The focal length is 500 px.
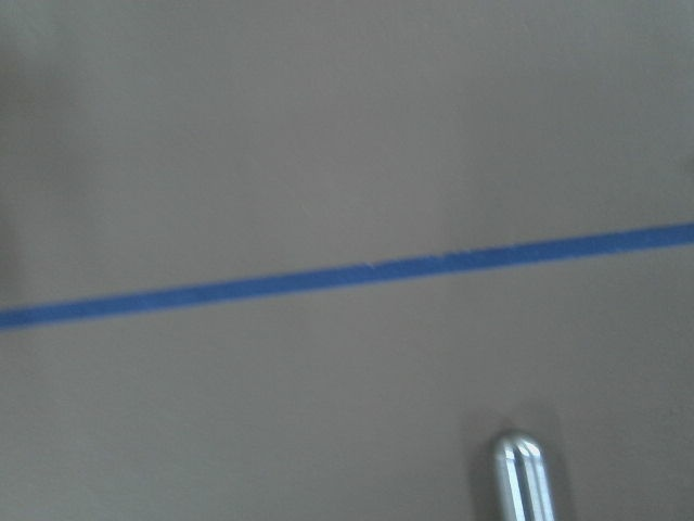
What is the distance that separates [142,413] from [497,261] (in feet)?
0.651

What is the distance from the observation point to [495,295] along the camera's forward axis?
9.84 inches

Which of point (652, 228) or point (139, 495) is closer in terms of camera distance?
point (652, 228)

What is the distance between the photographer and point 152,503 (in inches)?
10.48

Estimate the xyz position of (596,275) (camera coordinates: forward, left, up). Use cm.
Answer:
(24.6, -12.2, -0.6)

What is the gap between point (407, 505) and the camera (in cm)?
25.8

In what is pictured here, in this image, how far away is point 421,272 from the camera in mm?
251

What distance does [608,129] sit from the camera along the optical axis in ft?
0.796

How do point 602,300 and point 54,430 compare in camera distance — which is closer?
point 602,300

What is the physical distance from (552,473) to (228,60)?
0.262 metres

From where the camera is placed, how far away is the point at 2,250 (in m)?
0.264

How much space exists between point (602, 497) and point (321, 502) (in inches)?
5.56

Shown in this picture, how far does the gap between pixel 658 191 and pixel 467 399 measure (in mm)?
137

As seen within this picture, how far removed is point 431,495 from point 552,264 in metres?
0.132

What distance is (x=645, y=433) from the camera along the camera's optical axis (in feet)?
0.816

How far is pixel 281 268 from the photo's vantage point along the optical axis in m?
0.256

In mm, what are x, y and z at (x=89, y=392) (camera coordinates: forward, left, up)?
(265, 136, -68)

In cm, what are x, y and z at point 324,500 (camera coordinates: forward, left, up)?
(26.0, 1.2, -12.3)

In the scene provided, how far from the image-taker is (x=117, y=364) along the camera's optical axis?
26.3cm

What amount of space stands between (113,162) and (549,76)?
0.725ft
